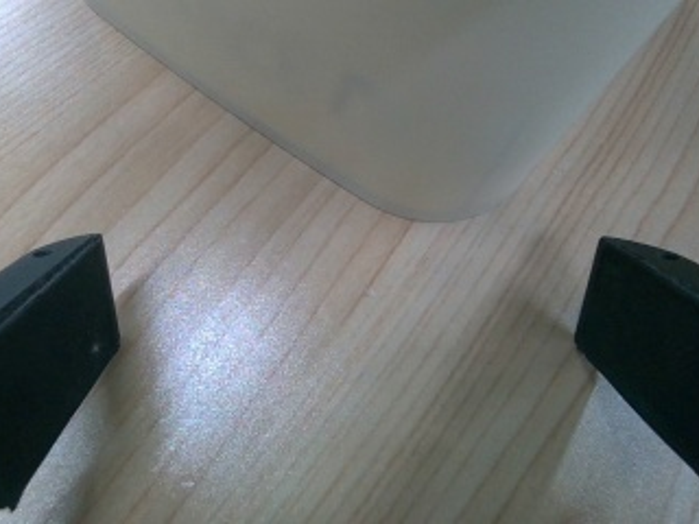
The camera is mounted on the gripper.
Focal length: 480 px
Judging by eye, the spot at x=623, y=356 is 9.2 cm from the camera.
The distance from the spot at x=536, y=424 to the spot at x=623, y=356 is 4.1 cm.
The 3D distance between the spot at x=140, y=481 and the spot at x=217, y=70 comes to 11.9 cm.
Between the spot at x=606, y=356 and the spot at x=234, y=278, the distance is 9.1 cm.
The photo places the spot at x=234, y=278 at a depth of 13.1 cm.
From the lens, the spot at x=584, y=352 is about 12.1 cm away.
